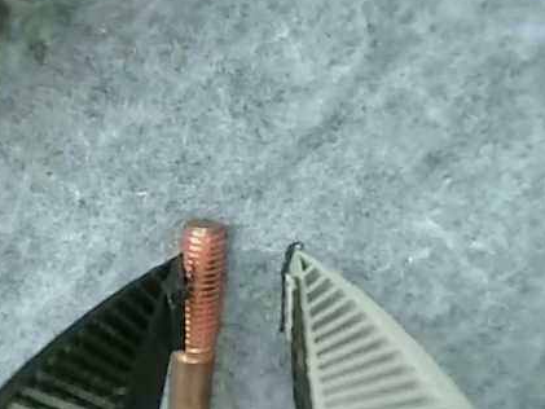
Measured from the camera, the surface at [335, 330] is 0.102 m away.
In this image, the depth of the copper bolt @ [200, 280] is roughly 0.122 m.
The surface at [264, 269] sits 0.129 m from the camera.
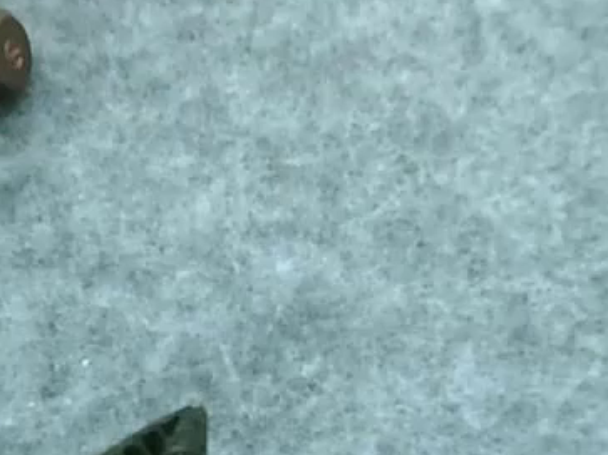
Measured from the camera, the surface at [327, 333] is 0.136 m away.
In this image, the depth of the surface at [523, 39] is roughly 0.144 m.
The surface at [439, 415] sits 0.132 m from the camera.
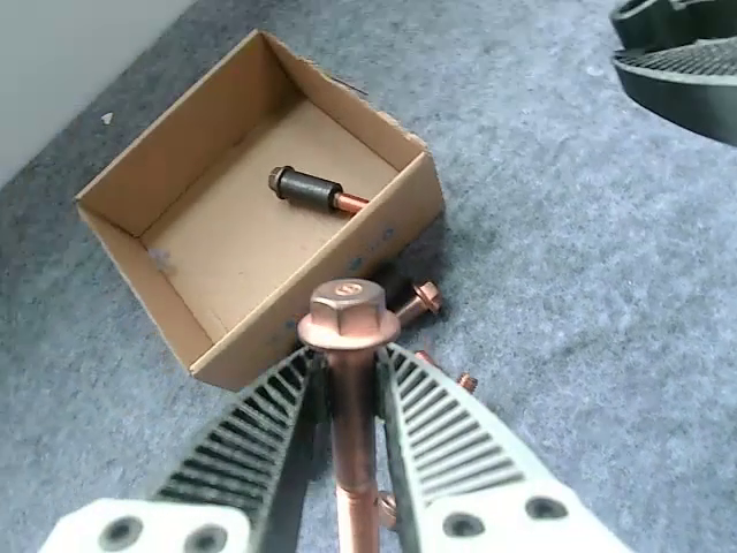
Measured from the camera, the surface at [354, 427] is 0.117 m away.
In this image, the depth of the copper bolt @ [349, 403] is roughly 0.116 m.
The surface at [392, 122] sits 0.261 m from the camera.
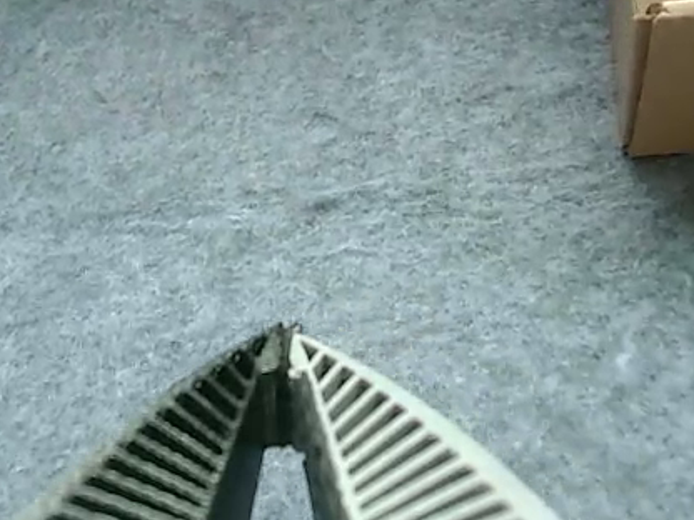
Measured from the camera, the surface at [65, 334] is 0.219 m away.
In this image, the depth of the surface at [326, 395] is roughly 0.114 m.
The surface at [461, 222] sits 0.205 m from the camera.
